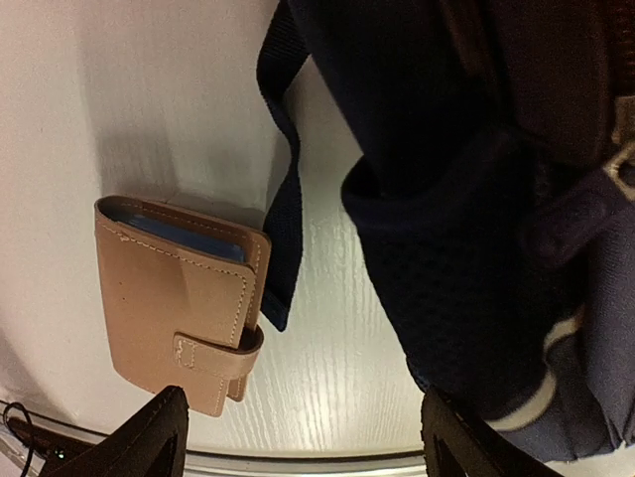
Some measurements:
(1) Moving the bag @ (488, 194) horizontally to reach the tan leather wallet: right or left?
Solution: left
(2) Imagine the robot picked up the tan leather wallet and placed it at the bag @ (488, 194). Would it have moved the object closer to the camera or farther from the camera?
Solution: closer
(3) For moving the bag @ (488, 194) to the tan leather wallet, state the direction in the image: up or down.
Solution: down
